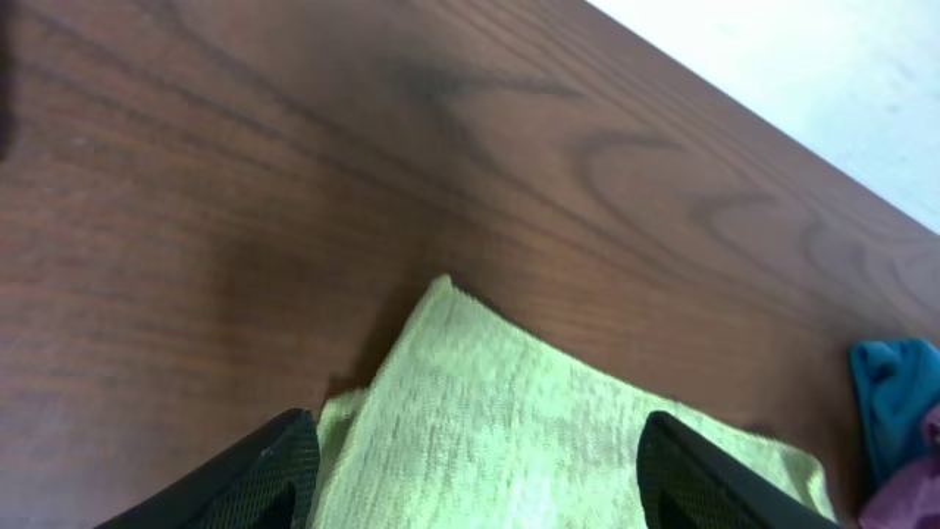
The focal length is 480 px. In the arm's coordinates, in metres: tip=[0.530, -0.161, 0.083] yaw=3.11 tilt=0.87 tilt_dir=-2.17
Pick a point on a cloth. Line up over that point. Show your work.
Cloth: at (896, 366)
Where the gripper would land: (338, 411)
Offset right in the image ≈ 0.425 m
Offset up in the image ≈ 0.024 m
Image right, in the arm's axes = (cos(yaw), sin(yaw)) = (cos(3.11), sin(3.11)) = (-1.000, 0.032)
Image up, in the arm's axes = (-sin(yaw), cos(yaw)) = (-0.032, -1.000)
Move = offset right × image right + offset up × image up = 0.425 × (-1.000, 0.032) + 0.024 × (-0.032, -1.000) = (-0.426, -0.010) m
Target = tip + move = (0.530, -0.161) + (-0.426, -0.010) = (0.104, -0.171) m
Length of the move = √((-0.426)² + (-0.010)²) = 0.426 m
Already lined up (within 0.02 m)? 0.426 ≥ 0.02, so no
